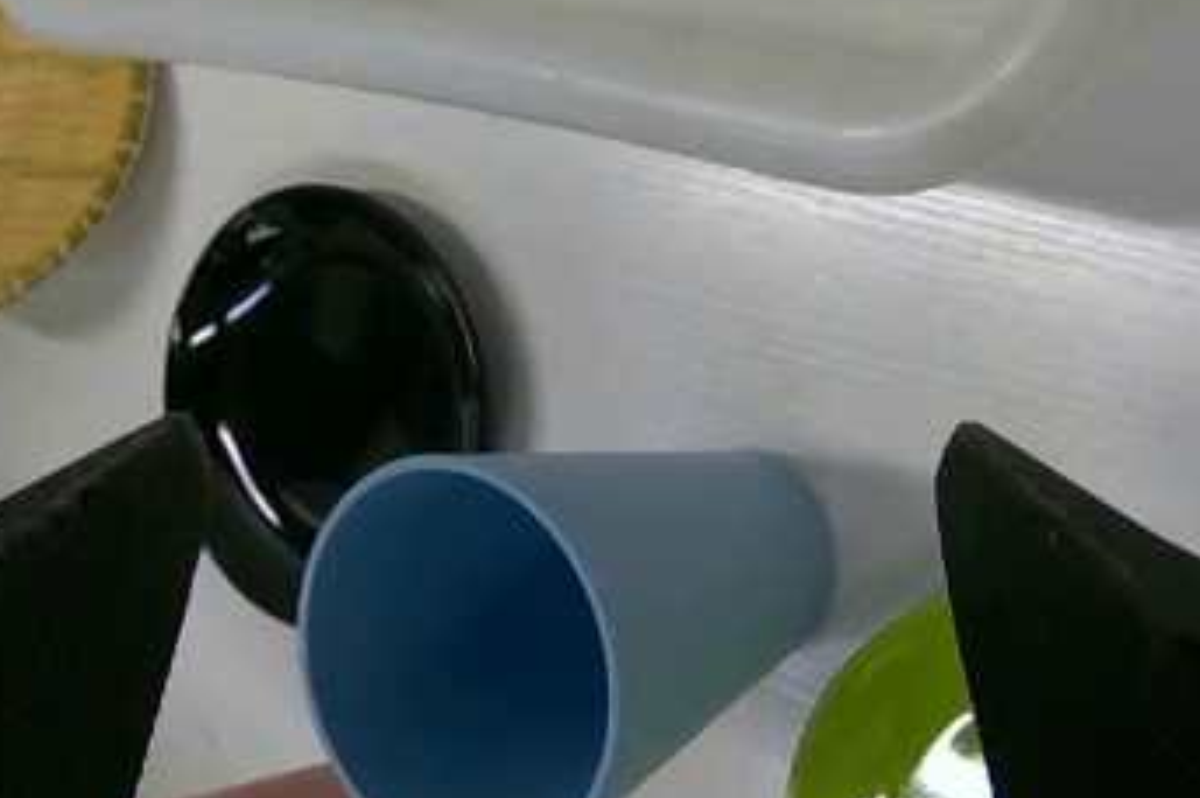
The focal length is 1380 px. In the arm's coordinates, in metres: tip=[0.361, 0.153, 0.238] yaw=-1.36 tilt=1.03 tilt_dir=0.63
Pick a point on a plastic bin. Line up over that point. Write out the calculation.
Plastic bin: at (523, 36)
Spot straight below the gripper: (1120, 367)
Gap right in the picture ≈ -0.082 m
Gap up in the picture ≈ 0.069 m
Picture right, in the arm's axes = (cos(yaw), sin(yaw)) = (cos(-1.36), sin(-1.36)) = (0.209, -0.978)
Picture up, in the arm's axes = (-sin(yaw), cos(yaw)) = (0.978, 0.209)
Move = gap right × picture right + gap up × picture up = -0.082 × (0.209, -0.978) + 0.069 × (0.978, 0.209) = (0.050, 0.095) m
Goal = tip + move = (0.361, 0.153) + (0.050, 0.095) = (0.411, 0.248) m
Length of the move = √(0.050² + 0.095²) = 0.107 m
Already lined up (within 0.02 m)? 0.107 ≥ 0.02, so no
